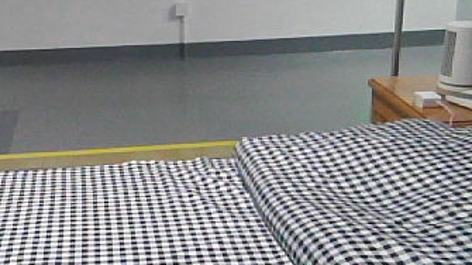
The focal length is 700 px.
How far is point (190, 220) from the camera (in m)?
1.249
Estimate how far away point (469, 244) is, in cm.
97.8
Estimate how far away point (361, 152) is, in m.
1.337
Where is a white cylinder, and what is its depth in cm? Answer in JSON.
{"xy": [464, 68], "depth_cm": 197.4}
